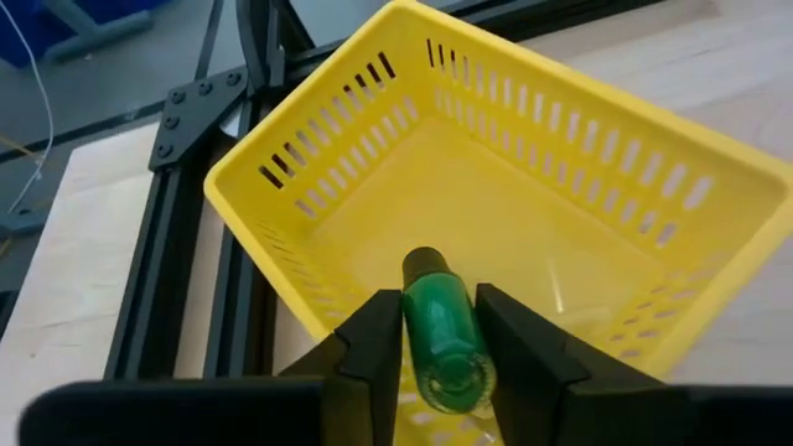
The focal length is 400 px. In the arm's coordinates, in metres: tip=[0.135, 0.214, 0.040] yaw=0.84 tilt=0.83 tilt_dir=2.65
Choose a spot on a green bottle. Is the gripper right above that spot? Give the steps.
Green bottle: pixel (442, 333)
Spot straight below the gripper: (436, 297)
Error right in the picture ≈ 0.004 m
Error up in the picture ≈ -0.014 m
Picture right, in the arm's axes = (cos(yaw), sin(yaw)) = (cos(0.84), sin(0.84)) = (0.667, 0.745)
Picture up, in the arm's axes = (-sin(yaw), cos(yaw)) = (-0.745, 0.667)
Move = error right × picture right + error up × picture up = 0.004 × (0.667, 0.745) + (-0.014) × (-0.745, 0.667) = (0.013, -0.006) m
Target = tip + move = (0.135, 0.214) + (0.013, -0.006) = (0.148, 0.208) m
Length of the move = √(0.013² + (-0.006)²) = 0.014 m
Lined up (within 0.02 m)? 0.014 < 0.02, so yes
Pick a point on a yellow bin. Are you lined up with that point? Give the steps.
Yellow bin: pixel (373, 162)
Spot straight below the gripper: (436, 297)
Error right in the picture ≈ -0.036 m
Error up in the picture ≈ 0.084 m
Picture right, in the arm's axes = (cos(yaw), sin(yaw)) = (cos(0.84), sin(0.84)) = (0.667, 0.745)
Picture up, in the arm's axes = (-sin(yaw), cos(yaw)) = (-0.745, 0.667)
Move = error right × picture right + error up × picture up = -0.036 × (0.667, 0.745) + 0.084 × (-0.745, 0.667) = (-0.087, 0.029) m
Target = tip + move = (0.135, 0.214) + (-0.087, 0.029) = (0.048, 0.243) m
Length of the move = √((-0.087)² + 0.029²) = 0.092 m
Lined up (within 0.02 m)? 0.092 ≥ 0.02, so no
